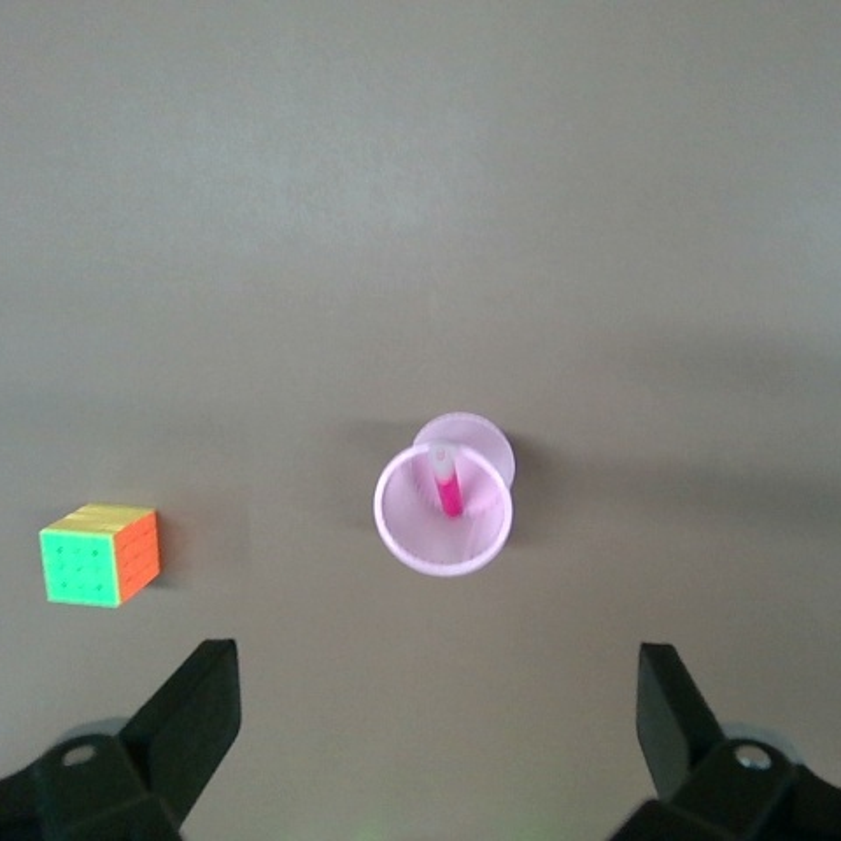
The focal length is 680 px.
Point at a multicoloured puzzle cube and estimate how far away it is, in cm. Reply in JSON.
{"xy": [100, 556], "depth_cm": 51.5}
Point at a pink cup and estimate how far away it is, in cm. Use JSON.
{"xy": [435, 544], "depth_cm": 48.2}
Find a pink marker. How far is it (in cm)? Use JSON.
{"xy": [444, 465], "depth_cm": 43.2}
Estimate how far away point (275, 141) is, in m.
0.487
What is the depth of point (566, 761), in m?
0.586
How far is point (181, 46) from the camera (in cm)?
47.7
